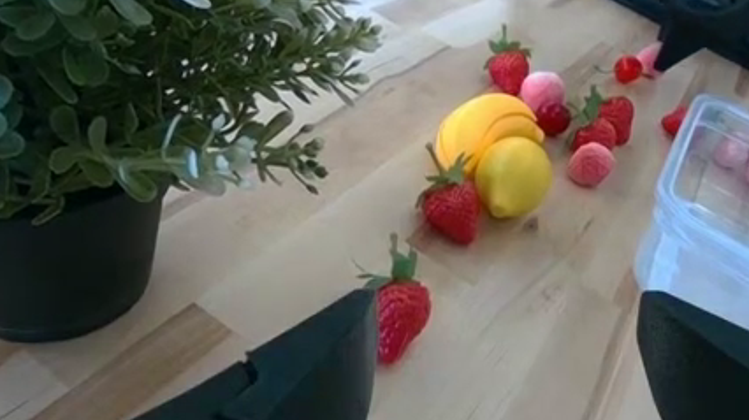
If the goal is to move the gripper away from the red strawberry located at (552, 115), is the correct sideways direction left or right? left
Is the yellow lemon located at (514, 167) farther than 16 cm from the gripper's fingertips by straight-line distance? Yes
